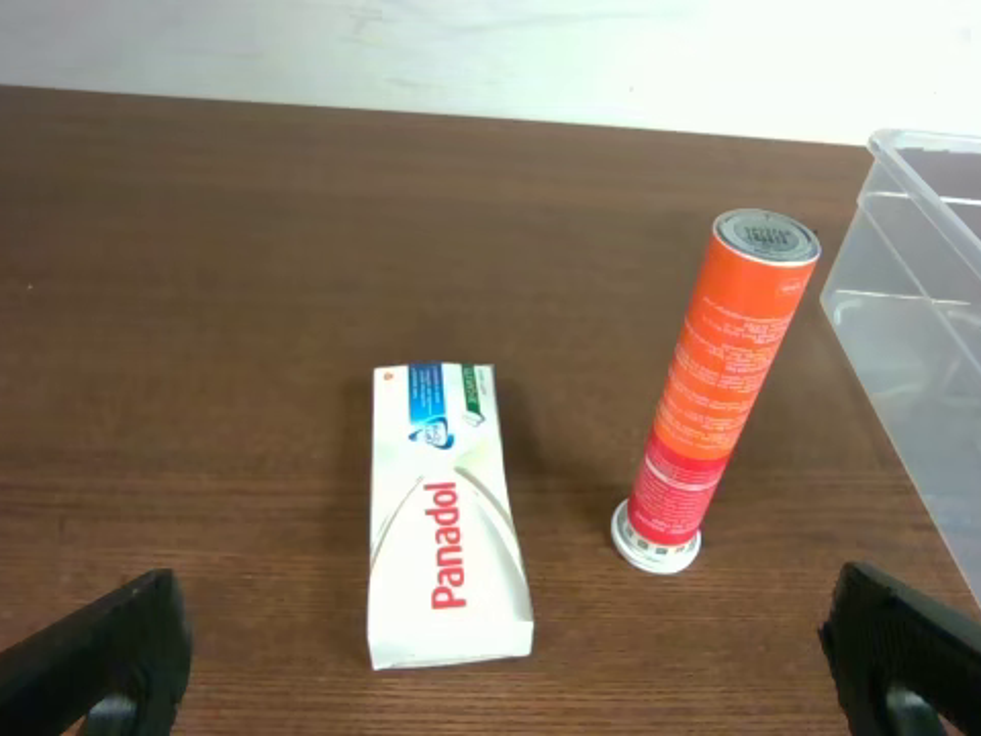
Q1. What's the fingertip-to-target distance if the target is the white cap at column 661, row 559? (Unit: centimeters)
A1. 16.5 centimetres.

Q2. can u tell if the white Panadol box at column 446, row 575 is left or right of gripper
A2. Left, no doubt.

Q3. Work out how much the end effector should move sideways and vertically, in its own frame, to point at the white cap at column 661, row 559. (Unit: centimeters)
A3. Aligning the claw with the white cap at column 661, row 559 in the gripper frame takes 5.5 centimetres right and 10.0 centimetres down.

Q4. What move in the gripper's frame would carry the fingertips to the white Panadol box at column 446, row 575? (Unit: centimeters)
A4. Go 2.1 centimetres left, 8.0 centimetres down and 9.0 centimetres forward.

